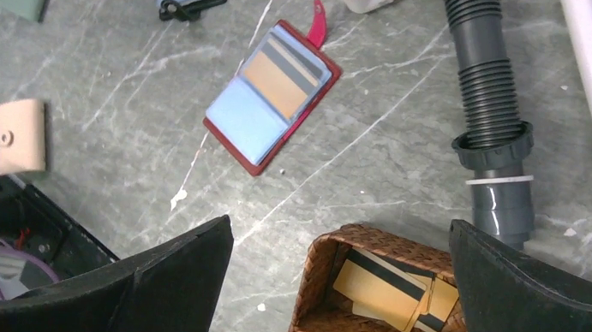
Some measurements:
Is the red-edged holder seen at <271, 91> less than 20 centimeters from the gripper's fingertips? no
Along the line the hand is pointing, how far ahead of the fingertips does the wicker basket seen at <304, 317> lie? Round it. approx. 2 inches
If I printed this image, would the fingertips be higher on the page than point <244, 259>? yes
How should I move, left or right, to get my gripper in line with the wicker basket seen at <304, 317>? left
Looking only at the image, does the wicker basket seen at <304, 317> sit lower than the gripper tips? yes
